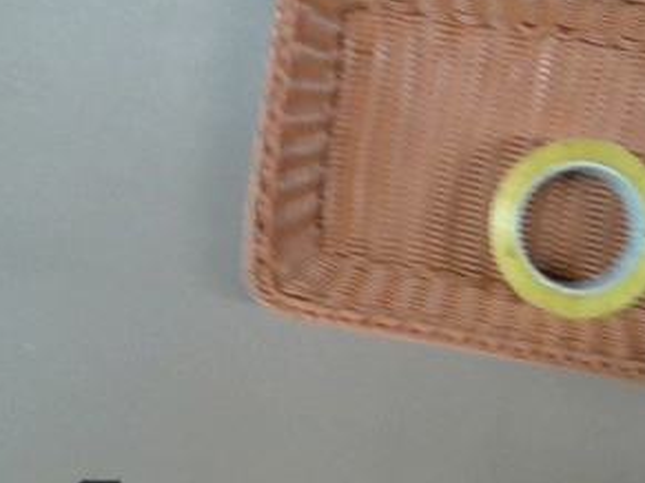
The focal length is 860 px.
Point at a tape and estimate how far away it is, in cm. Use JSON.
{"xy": [599, 295], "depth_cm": 54.6}
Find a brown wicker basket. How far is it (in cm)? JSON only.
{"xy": [428, 63], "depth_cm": 58.7}
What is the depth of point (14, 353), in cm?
62.8
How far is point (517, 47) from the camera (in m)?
0.58
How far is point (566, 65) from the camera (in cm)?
58.2
